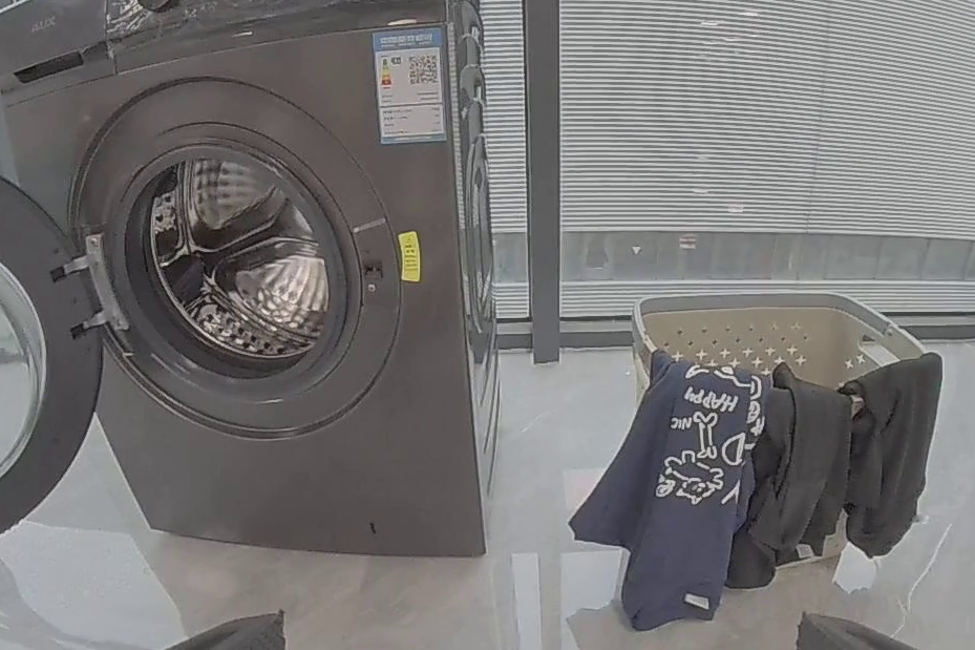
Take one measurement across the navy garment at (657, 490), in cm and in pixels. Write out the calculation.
Actual size ~ 17.3 cm
Edges: (604, 474), (744, 516)
Size in the image = sqrt((744 - 604)**2 + (516 - 474)**2) = 146 px
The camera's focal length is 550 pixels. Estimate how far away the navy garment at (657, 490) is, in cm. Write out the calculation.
Distance from the camera = focal length * actual size / size in the image = 550 * 17.3 / 146 = 65.2 cm
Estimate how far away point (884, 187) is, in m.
1.317
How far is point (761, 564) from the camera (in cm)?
62.9
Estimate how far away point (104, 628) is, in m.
0.639
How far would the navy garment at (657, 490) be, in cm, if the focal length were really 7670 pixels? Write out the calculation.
Distance from the camera = focal length * actual size / size in the image = 7670 * 17.3 / 146 = 908.8 cm
